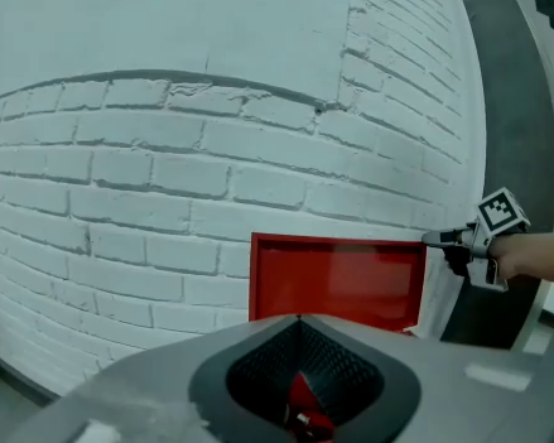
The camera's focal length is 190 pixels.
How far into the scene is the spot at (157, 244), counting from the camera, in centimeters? Looks like 27.8 centimeters.
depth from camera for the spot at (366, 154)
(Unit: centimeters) The camera is 30.6 centimeters from the spot at (366, 154).
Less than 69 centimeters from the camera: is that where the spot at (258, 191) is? yes
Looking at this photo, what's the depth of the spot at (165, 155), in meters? Estimated at 0.258 meters.
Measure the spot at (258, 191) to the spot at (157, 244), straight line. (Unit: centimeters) roughly 18.2 centimeters
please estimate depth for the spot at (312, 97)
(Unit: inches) Close to 10.7 inches.
